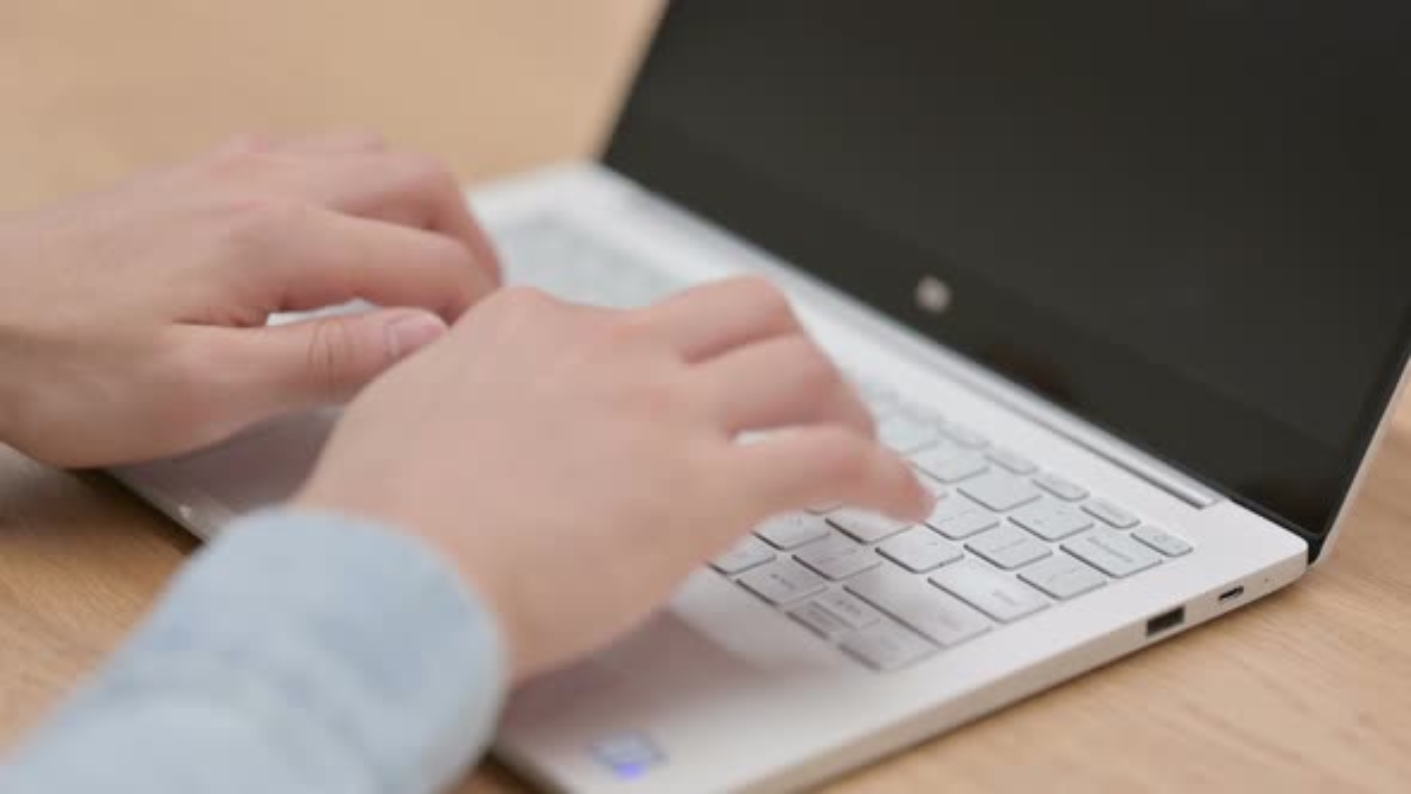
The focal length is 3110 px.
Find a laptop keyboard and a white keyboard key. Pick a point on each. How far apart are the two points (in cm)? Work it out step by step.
Laptop keyboard: at (881, 558), depth ≈ 75.4 cm
White keyboard key: at (919, 606), depth ≈ 73.5 cm
Gap across the image ≈ 1.3 cm
Depth gap = 75.4 − 73.5 = 1.9 cm
Total distance = √(gap across the image² + depth gap²) = √(1.3² + 1.9²) = 2.3 cm
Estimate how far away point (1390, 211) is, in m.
0.78
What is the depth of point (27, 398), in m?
0.77
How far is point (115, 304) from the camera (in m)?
0.78
